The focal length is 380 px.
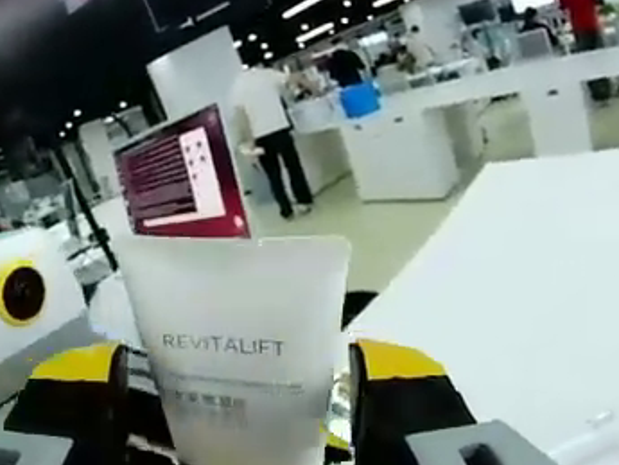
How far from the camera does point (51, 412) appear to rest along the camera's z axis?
0.206 ft

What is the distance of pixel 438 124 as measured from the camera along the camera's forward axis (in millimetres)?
2716

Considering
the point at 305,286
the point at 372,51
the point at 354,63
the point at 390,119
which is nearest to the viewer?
the point at 305,286

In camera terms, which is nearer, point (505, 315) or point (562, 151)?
point (505, 315)

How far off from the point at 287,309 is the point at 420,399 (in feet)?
0.13

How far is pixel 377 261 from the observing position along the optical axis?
233.8cm

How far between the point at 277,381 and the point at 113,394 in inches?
1.55

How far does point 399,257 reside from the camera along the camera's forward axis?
2.29 metres

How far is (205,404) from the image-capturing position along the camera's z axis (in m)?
0.09

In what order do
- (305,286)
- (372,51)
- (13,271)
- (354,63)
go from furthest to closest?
(372,51) → (354,63) → (13,271) → (305,286)

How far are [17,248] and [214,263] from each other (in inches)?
3.76

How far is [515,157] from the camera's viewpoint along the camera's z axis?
2911 millimetres

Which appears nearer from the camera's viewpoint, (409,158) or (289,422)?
(289,422)

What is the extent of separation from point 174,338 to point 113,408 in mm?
24

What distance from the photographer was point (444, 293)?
2.066 ft

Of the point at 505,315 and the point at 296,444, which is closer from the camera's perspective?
the point at 296,444

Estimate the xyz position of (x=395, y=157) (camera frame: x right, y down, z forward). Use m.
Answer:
(0.681, -0.565, 2.866)

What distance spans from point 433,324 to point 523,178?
22.57 inches

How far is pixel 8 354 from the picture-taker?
0.11m

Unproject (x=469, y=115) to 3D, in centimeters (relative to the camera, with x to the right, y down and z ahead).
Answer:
(149.1, -99.1, 312.8)

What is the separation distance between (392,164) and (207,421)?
116.94 inches

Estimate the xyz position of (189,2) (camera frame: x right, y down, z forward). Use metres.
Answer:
(-0.157, -0.317, 0.436)

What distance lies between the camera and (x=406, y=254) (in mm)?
2289
